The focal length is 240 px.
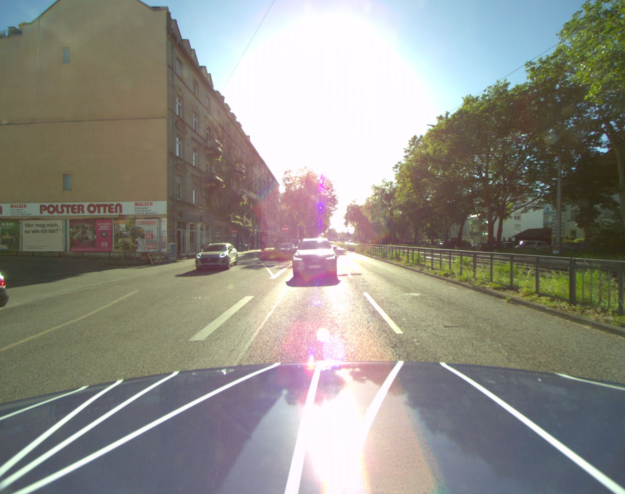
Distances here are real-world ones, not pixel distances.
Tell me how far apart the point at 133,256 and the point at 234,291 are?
15.4 meters

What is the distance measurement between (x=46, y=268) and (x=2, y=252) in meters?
11.3

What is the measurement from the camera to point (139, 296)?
8166mm

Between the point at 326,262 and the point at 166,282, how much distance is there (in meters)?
7.03

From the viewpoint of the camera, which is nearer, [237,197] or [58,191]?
[58,191]

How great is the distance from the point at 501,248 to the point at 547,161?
12419 mm

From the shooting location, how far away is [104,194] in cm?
1914

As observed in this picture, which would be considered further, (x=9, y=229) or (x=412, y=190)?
(x=412, y=190)

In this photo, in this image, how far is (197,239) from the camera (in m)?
23.6

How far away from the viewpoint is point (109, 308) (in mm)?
6812

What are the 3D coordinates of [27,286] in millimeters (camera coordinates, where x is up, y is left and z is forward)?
(-1495, 10860, 9551)

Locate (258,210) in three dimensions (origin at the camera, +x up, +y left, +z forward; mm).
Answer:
(6930, 10071, 44960)

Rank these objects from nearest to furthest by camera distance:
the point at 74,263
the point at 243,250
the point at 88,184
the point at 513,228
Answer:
1. the point at 74,263
2. the point at 88,184
3. the point at 243,250
4. the point at 513,228

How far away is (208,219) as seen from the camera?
2512 cm

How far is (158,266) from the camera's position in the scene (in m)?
16.4

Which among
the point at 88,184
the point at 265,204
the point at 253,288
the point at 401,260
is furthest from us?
the point at 265,204

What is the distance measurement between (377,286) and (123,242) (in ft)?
65.3

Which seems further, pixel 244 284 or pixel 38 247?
pixel 38 247

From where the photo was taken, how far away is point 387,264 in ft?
49.2

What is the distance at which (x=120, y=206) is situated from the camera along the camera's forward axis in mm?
18973

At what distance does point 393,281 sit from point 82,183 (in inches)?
959

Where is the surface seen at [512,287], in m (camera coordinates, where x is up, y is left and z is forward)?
(-0.99, -4.99, 5.80)

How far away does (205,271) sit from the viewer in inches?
570
